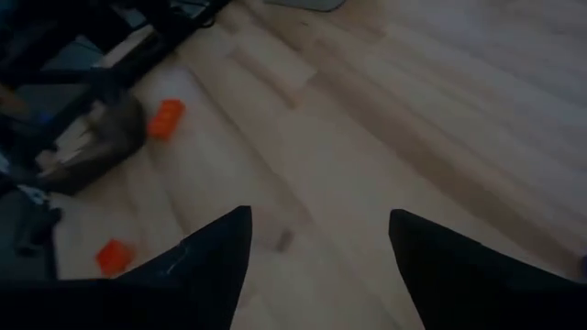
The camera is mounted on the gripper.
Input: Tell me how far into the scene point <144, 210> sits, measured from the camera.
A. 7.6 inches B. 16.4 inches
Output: B
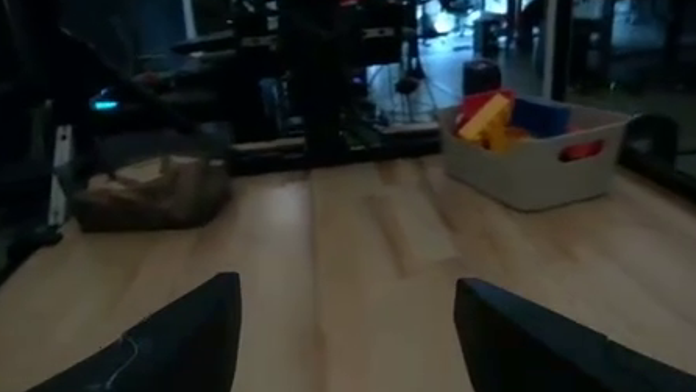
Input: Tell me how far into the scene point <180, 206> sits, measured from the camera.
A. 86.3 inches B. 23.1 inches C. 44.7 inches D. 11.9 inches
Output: B
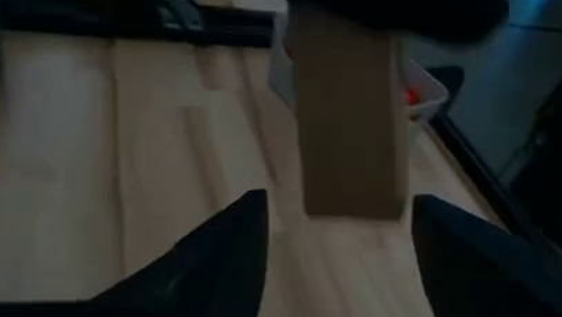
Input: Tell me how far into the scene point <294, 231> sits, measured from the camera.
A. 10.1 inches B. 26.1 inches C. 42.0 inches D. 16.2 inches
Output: D
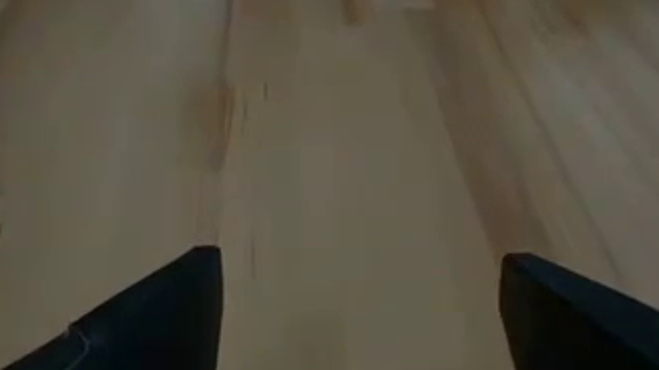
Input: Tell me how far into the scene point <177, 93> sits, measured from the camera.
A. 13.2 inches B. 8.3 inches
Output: A
